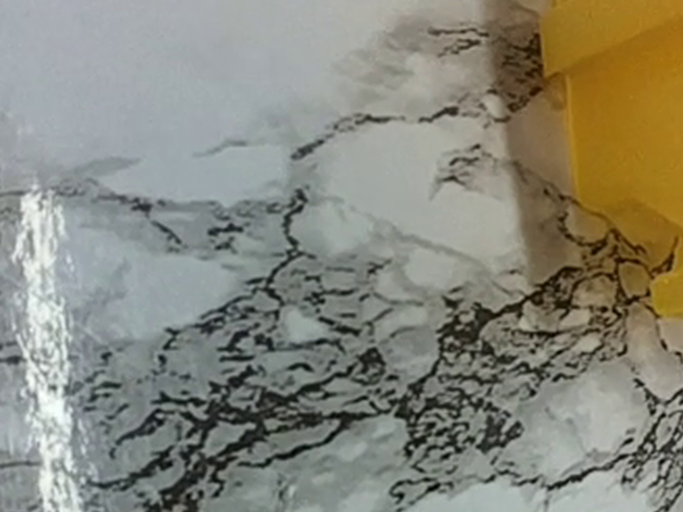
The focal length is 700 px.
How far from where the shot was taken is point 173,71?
0.095 m

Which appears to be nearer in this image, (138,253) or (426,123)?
(138,253)

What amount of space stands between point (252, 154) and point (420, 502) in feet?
0.188

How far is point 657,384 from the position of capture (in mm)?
138

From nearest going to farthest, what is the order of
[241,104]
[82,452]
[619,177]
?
[82,452] → [241,104] → [619,177]

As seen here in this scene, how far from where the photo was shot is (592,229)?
5.36 inches

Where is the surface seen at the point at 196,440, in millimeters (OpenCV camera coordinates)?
(-19, 23, 85)

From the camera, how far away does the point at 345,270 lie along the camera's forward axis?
4.05 inches

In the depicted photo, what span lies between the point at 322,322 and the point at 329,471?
0.021m

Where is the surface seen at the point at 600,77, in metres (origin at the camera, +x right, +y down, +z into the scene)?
(0.050, -0.036, 0.128)

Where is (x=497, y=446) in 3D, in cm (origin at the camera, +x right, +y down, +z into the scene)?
(2.6, 3.1, 11.1)

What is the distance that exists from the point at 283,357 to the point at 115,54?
4.8 centimetres

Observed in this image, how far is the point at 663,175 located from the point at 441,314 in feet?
0.151

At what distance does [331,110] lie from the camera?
108mm

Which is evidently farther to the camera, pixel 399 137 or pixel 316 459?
pixel 399 137

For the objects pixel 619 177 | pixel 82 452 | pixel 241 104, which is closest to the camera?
pixel 82 452

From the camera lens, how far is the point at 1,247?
78 mm

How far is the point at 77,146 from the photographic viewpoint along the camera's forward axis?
0.282 feet

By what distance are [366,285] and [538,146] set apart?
0.169 ft

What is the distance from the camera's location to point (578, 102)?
13.4 centimetres

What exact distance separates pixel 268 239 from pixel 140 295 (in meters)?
0.020

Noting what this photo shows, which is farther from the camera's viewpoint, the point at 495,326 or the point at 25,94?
the point at 495,326

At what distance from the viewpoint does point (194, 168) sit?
94mm
